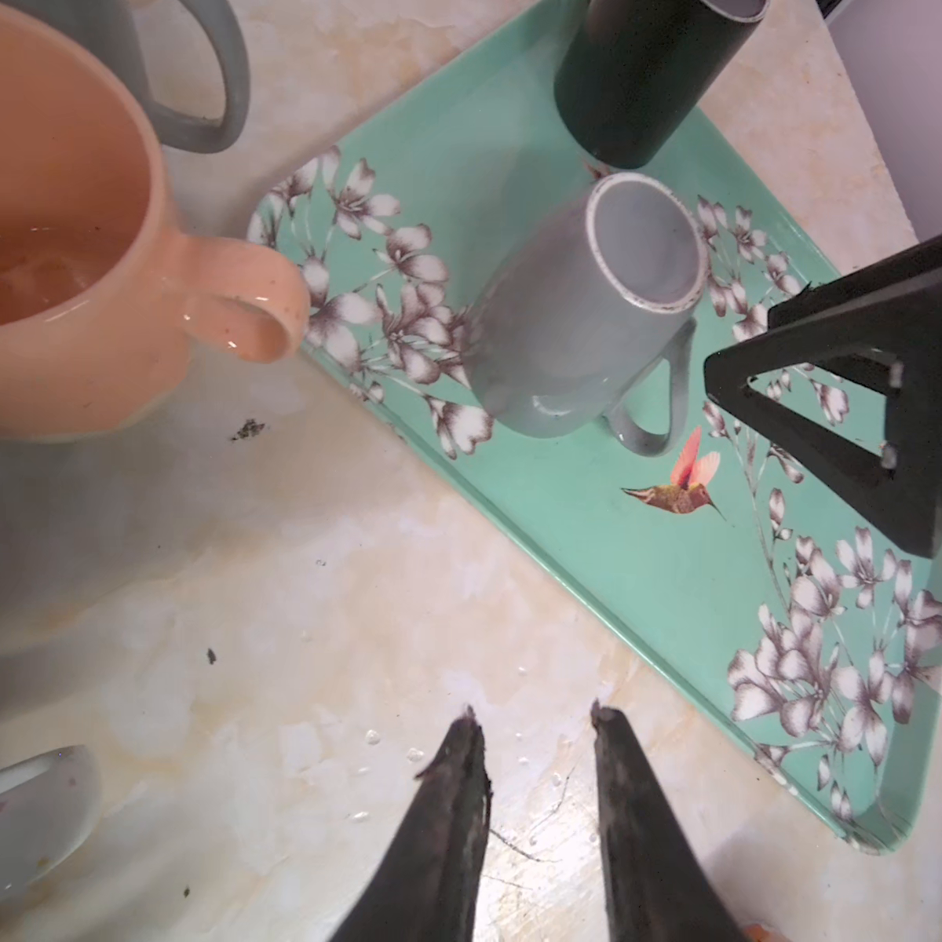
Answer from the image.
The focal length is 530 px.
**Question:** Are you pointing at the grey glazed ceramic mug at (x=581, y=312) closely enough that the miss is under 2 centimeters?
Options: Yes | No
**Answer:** No

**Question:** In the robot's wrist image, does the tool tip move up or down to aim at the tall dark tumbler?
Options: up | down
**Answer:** up

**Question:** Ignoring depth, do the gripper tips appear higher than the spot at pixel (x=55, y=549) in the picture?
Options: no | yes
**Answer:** no

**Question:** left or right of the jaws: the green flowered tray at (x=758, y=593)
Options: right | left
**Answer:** right

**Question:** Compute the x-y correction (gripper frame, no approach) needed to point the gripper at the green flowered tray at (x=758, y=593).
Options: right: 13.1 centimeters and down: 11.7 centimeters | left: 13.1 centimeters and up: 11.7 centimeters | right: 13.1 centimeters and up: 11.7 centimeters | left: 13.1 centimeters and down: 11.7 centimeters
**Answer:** right: 13.1 centimeters and down: 11.7 centimeters

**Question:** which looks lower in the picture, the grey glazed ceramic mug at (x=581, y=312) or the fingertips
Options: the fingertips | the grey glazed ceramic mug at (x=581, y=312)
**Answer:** the fingertips

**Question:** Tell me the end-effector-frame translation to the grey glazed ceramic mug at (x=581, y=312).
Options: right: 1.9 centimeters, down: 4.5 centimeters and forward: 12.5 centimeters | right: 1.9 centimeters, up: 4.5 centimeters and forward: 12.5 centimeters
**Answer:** right: 1.9 centimeters, up: 4.5 centimeters and forward: 12.5 centimeters

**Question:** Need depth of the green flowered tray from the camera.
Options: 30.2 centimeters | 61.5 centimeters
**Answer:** 30.2 centimeters

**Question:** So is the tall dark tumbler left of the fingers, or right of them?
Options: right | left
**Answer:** right

